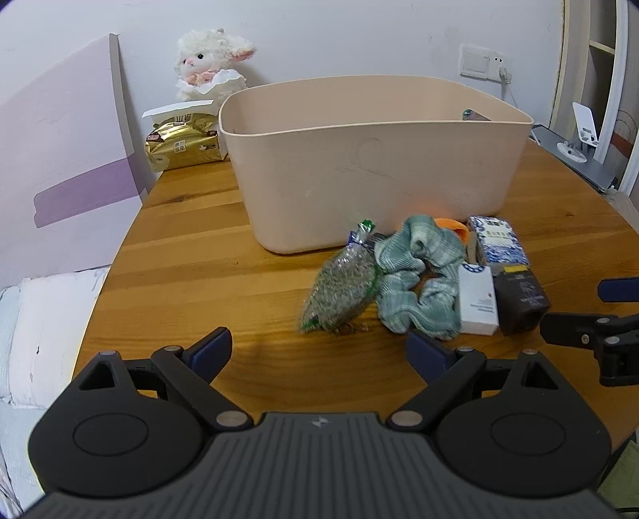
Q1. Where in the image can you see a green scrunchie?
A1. column 419, row 275

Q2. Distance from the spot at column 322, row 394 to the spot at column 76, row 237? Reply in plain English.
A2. About 0.783 meters.

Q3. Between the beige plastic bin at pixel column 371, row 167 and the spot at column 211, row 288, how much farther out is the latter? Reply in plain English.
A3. The spot at column 211, row 288 sits 0.044 meters further back.

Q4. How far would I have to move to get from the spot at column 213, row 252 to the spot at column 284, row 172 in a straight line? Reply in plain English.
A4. I get 0.131 meters.

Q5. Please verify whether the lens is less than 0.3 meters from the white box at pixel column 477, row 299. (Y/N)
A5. Y.

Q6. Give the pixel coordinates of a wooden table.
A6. column 191, row 255

